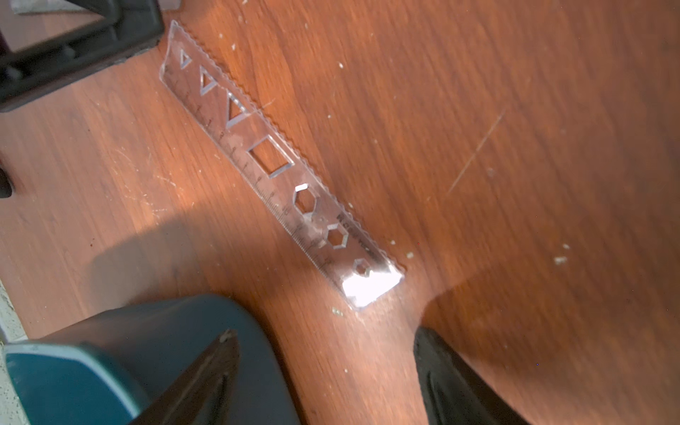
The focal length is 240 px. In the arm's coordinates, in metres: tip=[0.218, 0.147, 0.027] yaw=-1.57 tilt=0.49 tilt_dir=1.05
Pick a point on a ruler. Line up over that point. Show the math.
Ruler: pixel (348, 257)
Going straight down, the gripper lands at: (350, 315)
Error right in the image ≈ -0.001 m
Error up in the image ≈ 0.027 m
Image right, in the arm's axes = (cos(yaw), sin(yaw)) = (cos(-1.57), sin(-1.57)) = (0.001, -1.000)
Image up, in the arm's axes = (-sin(yaw), cos(yaw)) = (1.000, 0.001)
Move = error right * image right + error up * image up = -0.001 * (0.001, -1.000) + 0.027 * (1.000, 0.001) = (0.027, 0.001) m
Goal = tip + move = (0.218, 0.147) + (0.027, 0.001) = (0.245, 0.148) m
Distance to move = sqrt(0.027^2 + 0.001^2) = 0.027 m
Already lined up (within 0.02 m)? 0.027 >= 0.02, so no
